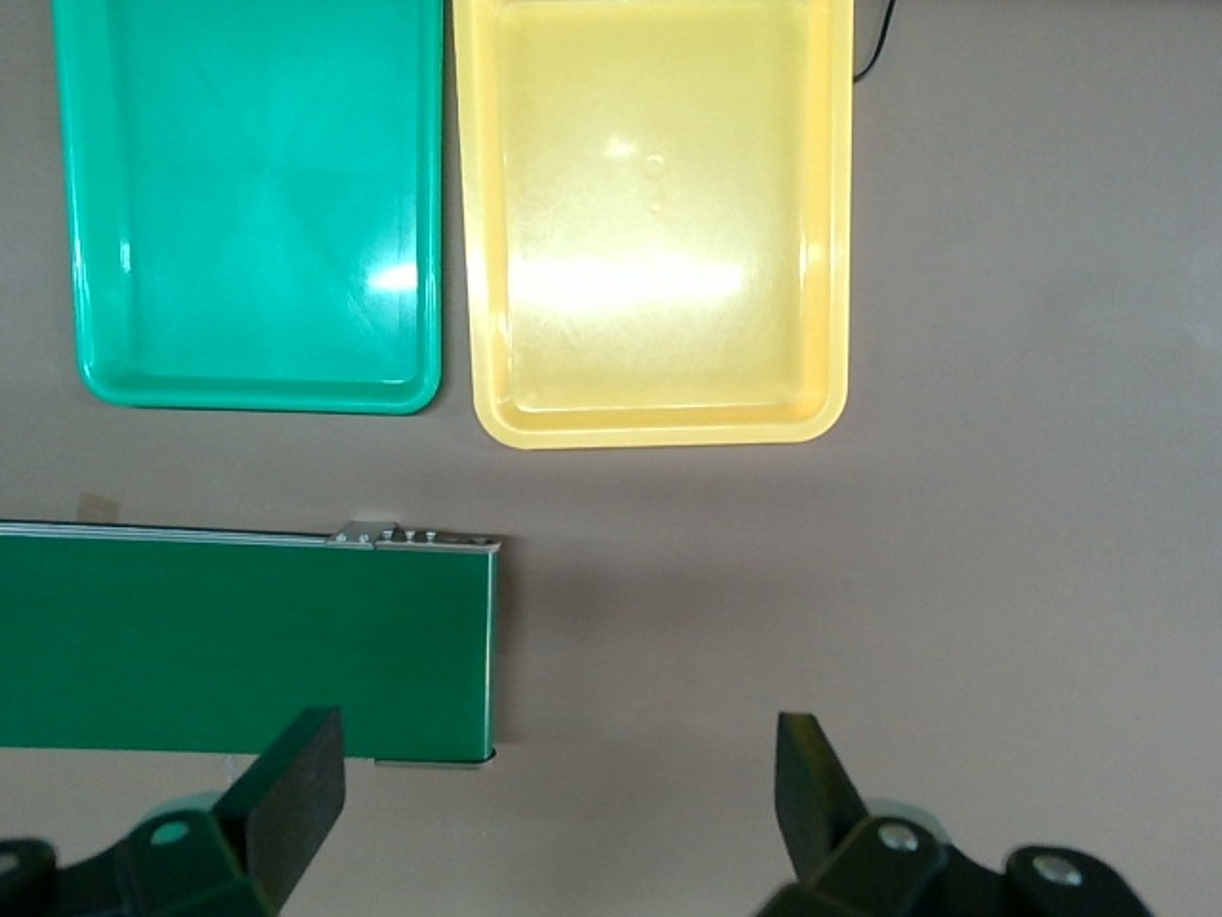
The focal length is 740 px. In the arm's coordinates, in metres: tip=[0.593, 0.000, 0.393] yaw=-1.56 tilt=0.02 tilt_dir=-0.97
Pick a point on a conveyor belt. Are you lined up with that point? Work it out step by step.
Conveyor belt: pixel (239, 640)
Where the gripper would land: (586, 486)
Offset right in the image ≈ -0.235 m
Offset up in the image ≈ -0.091 m
Image right, in the arm's axes = (cos(yaw), sin(yaw)) = (cos(-1.56), sin(-1.56)) = (0.011, -1.000)
Image up, in the arm's axes = (-sin(yaw), cos(yaw)) = (1.000, 0.011)
Move = offset right × image right + offset up × image up = -0.235 × (0.011, -1.000) + (-0.091) × (1.000, 0.011) = (-0.094, 0.234) m
Goal = tip + move = (0.593, 0.000) + (-0.094, 0.234) = (0.499, 0.234) m
Length of the move = √((-0.094)² + 0.234²) = 0.252 m
Lined up (within 0.02 m)? 0.252 ≥ 0.02, so no
